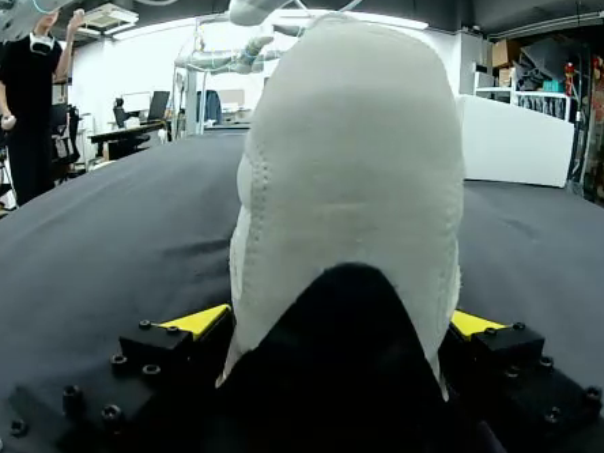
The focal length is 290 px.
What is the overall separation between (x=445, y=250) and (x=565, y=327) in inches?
5.17

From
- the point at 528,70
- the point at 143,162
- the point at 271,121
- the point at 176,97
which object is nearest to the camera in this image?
the point at 271,121

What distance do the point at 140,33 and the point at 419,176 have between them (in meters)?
6.15

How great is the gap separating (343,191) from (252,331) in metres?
0.05

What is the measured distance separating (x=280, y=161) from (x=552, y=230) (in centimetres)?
32.5

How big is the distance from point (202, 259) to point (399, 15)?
517.3 cm

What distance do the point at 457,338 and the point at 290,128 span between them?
8.2cm

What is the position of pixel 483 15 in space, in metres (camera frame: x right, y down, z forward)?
(2.996, -3.582, 3.108)

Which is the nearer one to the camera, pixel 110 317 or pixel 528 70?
pixel 110 317

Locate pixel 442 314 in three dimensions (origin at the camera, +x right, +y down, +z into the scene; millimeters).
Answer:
(41, 27, 75)

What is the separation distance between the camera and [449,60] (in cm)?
390.4

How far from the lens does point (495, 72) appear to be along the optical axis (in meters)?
3.55

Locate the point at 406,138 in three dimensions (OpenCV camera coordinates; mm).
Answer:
(24, -21, 62)

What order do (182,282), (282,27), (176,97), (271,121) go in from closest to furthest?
1. (271,121)
2. (182,282)
3. (282,27)
4. (176,97)

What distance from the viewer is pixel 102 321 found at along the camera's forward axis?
122 mm

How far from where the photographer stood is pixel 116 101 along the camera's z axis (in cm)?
365.5

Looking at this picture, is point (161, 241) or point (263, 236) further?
point (161, 241)

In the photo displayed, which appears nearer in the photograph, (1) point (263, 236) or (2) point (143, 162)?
(1) point (263, 236)

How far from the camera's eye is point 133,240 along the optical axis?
8.26 inches

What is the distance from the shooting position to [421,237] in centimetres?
6.7

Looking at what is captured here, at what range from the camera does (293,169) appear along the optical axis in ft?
0.23

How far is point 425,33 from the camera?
377.7 cm

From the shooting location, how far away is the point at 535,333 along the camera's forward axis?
6.0 centimetres
